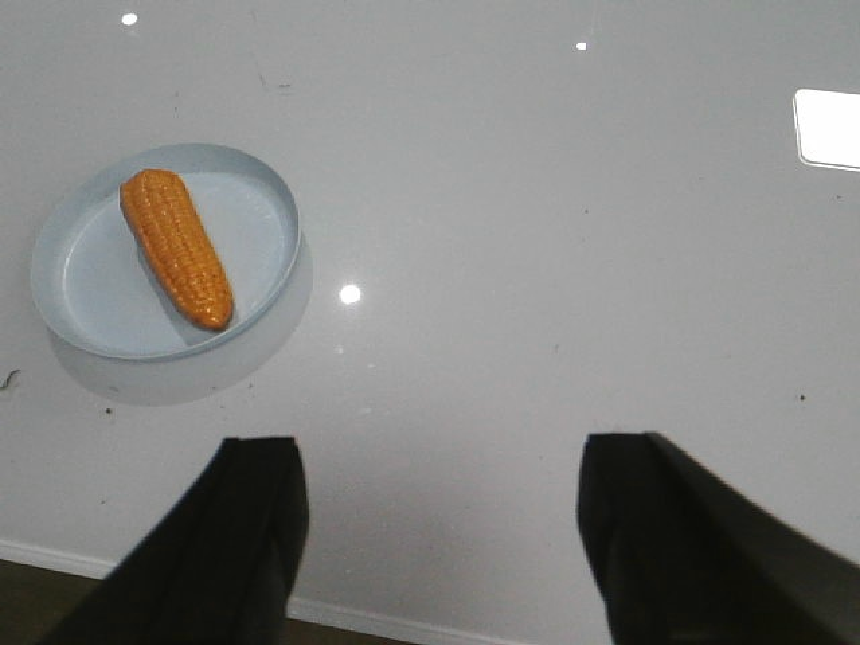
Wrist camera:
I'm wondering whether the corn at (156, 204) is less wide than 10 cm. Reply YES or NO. YES.
